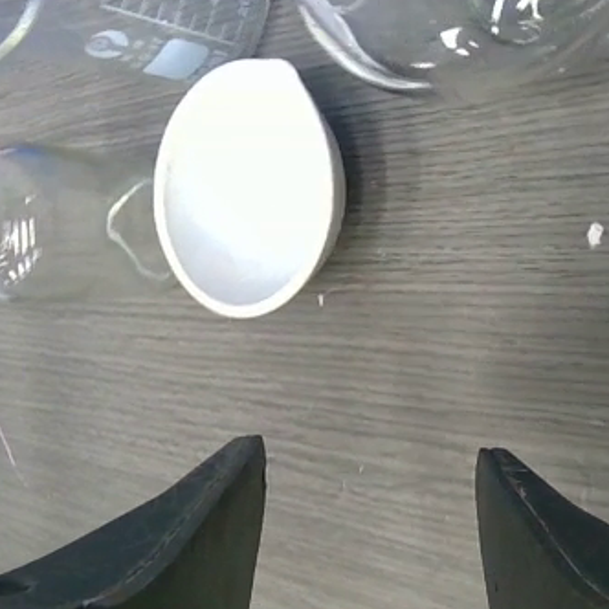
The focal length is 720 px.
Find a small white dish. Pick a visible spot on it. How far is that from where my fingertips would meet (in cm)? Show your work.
Where the fingertips would meet: at (367, 469), depth ≈ 14.9 cm
Small white dish: at (250, 180), depth ≈ 19.2 cm
Forward = object depth − fingertip depth = 19.2 − 14.9 = 4.3 cm
Right of the fingertips ≈ -3.2 cm
Down from the fingertips ≈ -7.2 cm
Total distance = √(forward² + right² + down²) = √(4.3² + (-3.2)² + (-7.2)²) = 9.0 cm
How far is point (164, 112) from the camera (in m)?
0.23
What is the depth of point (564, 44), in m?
0.12
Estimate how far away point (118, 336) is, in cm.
26.4
